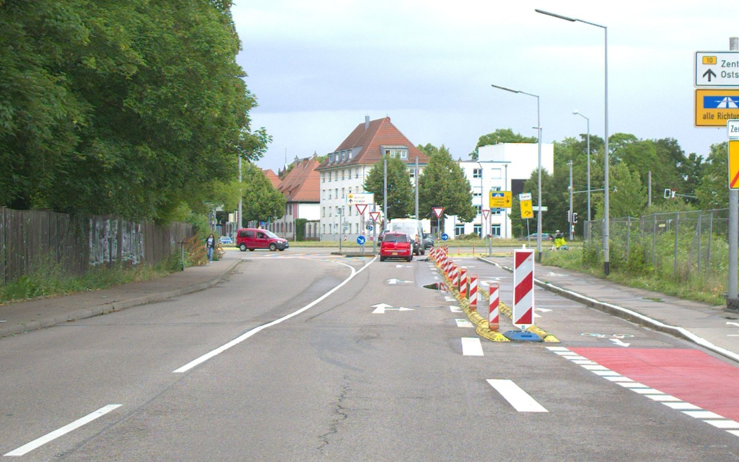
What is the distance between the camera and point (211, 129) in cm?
3962

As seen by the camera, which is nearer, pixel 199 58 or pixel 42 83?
pixel 42 83

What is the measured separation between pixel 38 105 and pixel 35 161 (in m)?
10.4

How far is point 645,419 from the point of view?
12.2 metres

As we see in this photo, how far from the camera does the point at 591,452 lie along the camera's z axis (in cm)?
1026

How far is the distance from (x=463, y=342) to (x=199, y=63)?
1856 centimetres

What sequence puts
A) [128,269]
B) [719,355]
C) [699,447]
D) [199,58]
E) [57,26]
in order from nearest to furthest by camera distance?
[699,447], [719,355], [57,26], [199,58], [128,269]

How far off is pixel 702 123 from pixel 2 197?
1524cm

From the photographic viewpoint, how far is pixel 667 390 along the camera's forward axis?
48.3 feet

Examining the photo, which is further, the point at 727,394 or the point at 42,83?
the point at 42,83

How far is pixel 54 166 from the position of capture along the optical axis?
35.4 m

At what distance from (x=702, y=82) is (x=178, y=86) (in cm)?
1322

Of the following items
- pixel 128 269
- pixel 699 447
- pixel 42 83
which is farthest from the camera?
pixel 128 269

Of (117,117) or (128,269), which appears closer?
(117,117)

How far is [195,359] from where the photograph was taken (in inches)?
683

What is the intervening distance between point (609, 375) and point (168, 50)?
75.4ft

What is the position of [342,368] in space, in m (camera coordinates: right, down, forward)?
(-0.29, 1.44, 16.50)

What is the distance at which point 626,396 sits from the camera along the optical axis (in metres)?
14.2

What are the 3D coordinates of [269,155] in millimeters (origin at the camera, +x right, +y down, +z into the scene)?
(-3343, -2502, 52181)

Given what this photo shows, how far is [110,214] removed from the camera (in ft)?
144

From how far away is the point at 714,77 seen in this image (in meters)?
29.9

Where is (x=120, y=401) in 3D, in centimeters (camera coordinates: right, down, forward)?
(-209, 142, 1310)

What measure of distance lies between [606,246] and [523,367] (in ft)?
143
